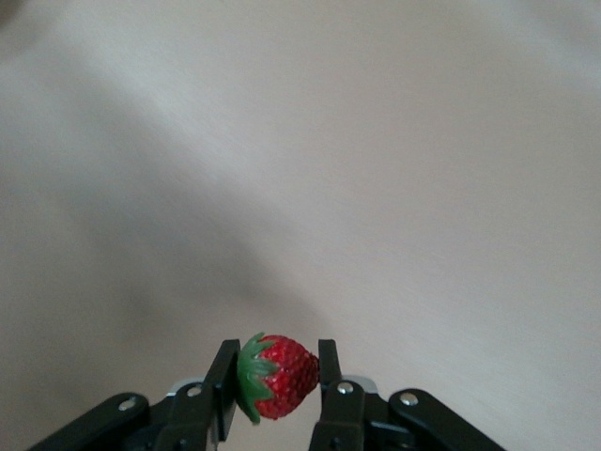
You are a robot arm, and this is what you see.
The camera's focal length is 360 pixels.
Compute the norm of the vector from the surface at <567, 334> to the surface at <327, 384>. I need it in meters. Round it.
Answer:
0.20 m
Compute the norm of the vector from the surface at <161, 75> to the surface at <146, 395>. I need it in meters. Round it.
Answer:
0.23 m
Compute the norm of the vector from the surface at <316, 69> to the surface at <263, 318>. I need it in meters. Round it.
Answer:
0.18 m
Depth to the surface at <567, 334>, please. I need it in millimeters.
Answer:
231 mm
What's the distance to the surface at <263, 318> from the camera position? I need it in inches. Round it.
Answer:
9 in
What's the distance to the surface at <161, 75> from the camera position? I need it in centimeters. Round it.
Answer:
27 cm
